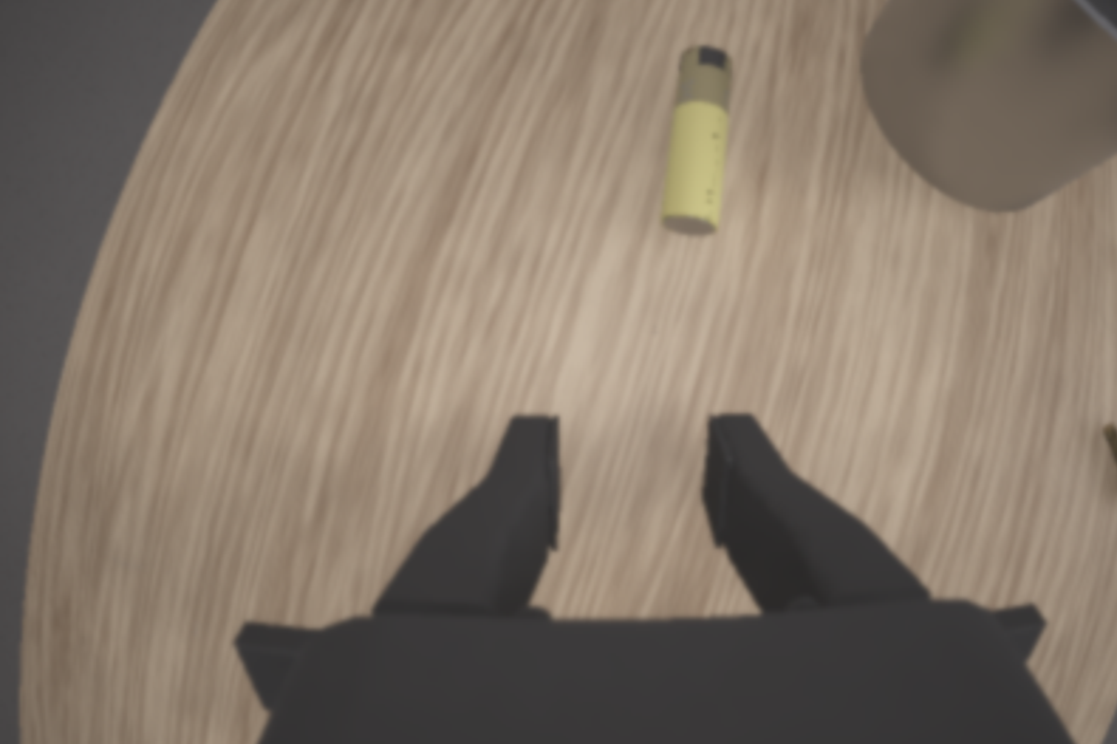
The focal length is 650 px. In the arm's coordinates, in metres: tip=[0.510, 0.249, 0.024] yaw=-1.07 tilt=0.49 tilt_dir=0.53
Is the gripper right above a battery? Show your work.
Battery: at (697, 142)
Spot straight below the gripper: (631, 457)
Gap right in the image ≈ 0.017 m
Gap up in the image ≈ 0.074 m
Image right, in the arm's axes = (cos(yaw), sin(yaw)) = (cos(-1.07), sin(-1.07)) = (0.480, -0.877)
Image up, in the arm's axes = (-sin(yaw), cos(yaw)) = (0.877, 0.480)
Move = gap right × image right + gap up × image up = 0.017 × (0.480, -0.877) + 0.074 × (0.877, 0.480) = (0.073, 0.021) m
Target = tip + move = (0.510, 0.249) + (0.073, 0.021) = (0.583, 0.270) m
Distance to move = √(0.073² + 0.021²) = 0.076 m
Lined up (within 0.02 m)? 0.076 ≥ 0.02, so no
